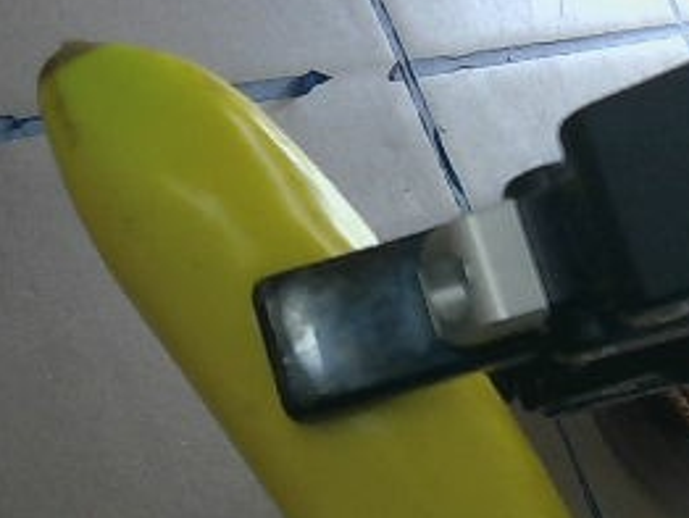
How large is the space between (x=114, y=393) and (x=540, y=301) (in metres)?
0.32

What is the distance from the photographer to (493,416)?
0.18m

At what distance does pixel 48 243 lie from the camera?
459 millimetres

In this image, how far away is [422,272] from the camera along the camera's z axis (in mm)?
172

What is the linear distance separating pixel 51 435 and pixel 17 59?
0.498ft

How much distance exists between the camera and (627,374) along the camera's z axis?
21.1 centimetres

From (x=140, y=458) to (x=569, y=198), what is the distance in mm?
320

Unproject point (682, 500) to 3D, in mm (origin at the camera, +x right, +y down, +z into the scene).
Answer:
(203, 146, 733)

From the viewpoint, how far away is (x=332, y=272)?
0.573ft

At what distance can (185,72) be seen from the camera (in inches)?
7.70

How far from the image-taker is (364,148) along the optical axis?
627 mm

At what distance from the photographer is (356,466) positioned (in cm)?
17.6

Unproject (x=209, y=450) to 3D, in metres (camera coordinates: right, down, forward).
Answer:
(-0.054, 0.076, 0.479)

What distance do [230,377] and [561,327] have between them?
0.05m

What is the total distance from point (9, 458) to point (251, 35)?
26.0 cm

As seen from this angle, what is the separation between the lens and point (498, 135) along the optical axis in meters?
0.73

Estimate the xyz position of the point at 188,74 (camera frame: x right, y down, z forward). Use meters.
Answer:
(-0.025, -0.029, 0.195)
